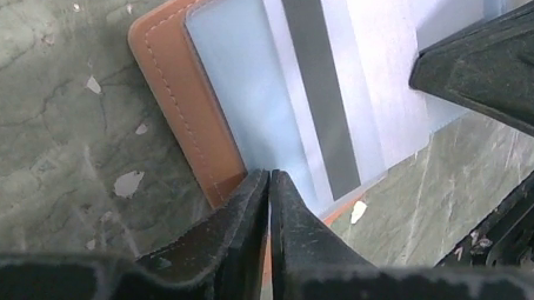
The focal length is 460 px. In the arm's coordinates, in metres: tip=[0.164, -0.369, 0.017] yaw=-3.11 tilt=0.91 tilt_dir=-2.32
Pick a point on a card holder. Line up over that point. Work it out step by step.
Card holder: pixel (168, 65)
Where the gripper would land: (264, 174)
Offset right in the image ≈ -0.036 m
Offset up in the image ≈ 0.041 m
Image right, in the arm's axes = (cos(yaw), sin(yaw)) = (cos(-3.11), sin(-3.11)) = (-1.000, -0.032)
Image up, in the arm's axes = (-sin(yaw), cos(yaw)) = (0.032, -1.000)
Move = offset right × image right + offset up × image up = -0.036 × (-1.000, -0.032) + 0.041 × (0.032, -1.000) = (0.037, -0.040) m
New position = tip + move = (0.164, -0.369) + (0.037, -0.040) = (0.201, -0.409) m
Length of the move = √(0.037² + (-0.040)²) = 0.054 m
Already lined up (within 0.02 m)? 0.054 ≥ 0.02, so no
